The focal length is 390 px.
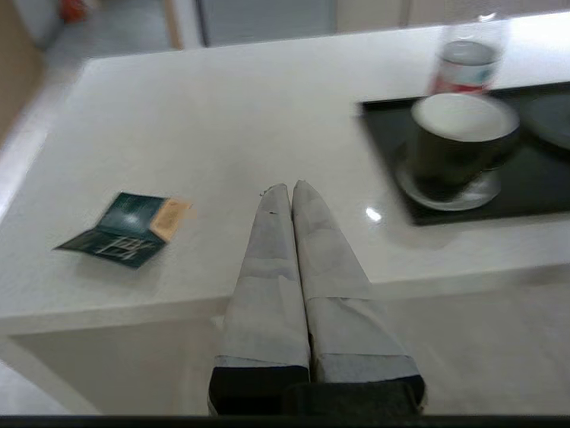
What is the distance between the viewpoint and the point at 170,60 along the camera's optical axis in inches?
29.86

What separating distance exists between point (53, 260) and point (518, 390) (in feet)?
4.064

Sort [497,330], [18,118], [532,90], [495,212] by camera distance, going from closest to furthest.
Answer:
[495,212] < [532,90] < [497,330] < [18,118]

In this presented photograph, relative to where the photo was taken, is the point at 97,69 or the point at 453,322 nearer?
the point at 97,69

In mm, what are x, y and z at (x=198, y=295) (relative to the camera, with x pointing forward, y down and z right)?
(386, 82, -88)

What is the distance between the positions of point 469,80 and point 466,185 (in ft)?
0.417

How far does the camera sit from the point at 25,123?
2.224m

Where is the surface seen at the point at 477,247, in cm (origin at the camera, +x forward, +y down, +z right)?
(42.4, 3.6, 20.2)

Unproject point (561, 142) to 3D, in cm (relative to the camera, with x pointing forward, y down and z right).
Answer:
(51.4, -8.9, 34.5)

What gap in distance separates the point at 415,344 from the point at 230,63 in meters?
0.966

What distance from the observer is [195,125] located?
1.959 ft

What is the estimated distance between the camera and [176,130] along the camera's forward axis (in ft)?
1.927

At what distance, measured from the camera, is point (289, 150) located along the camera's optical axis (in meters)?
0.546

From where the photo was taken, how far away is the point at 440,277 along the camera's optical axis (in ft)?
1.315

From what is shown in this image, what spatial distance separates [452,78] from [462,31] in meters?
0.050

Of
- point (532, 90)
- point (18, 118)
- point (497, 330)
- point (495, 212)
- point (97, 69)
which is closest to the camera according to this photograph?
point (495, 212)

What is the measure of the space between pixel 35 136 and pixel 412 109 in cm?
221.8

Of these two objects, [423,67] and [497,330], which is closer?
[423,67]

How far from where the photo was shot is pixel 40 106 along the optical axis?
7.737 feet

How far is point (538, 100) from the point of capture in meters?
0.577

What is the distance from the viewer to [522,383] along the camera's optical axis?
1.139 metres

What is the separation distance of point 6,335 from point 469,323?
1.242 meters

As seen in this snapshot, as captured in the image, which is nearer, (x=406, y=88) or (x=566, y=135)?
(x=566, y=135)
